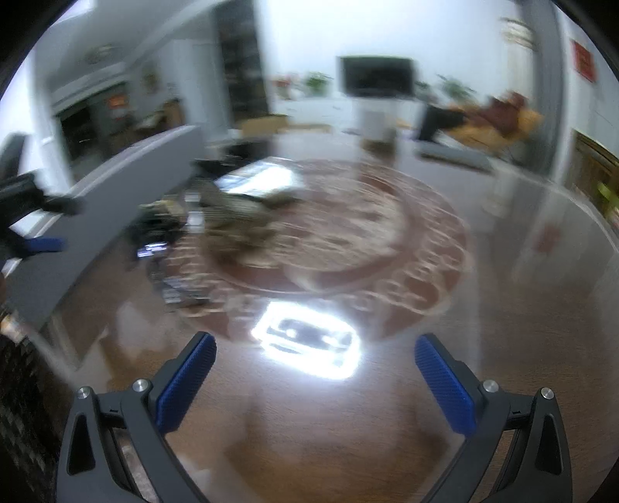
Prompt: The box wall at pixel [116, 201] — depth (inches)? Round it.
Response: 11in

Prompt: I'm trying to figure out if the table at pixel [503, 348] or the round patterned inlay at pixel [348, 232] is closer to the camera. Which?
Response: the table

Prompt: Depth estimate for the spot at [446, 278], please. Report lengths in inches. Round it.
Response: 7in

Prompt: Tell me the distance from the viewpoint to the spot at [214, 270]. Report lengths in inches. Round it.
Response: 9in

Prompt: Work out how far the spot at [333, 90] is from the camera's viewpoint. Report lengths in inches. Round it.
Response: 96in

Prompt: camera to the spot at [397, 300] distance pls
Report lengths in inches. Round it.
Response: 7in

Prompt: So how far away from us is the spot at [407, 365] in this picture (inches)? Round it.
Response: 5in

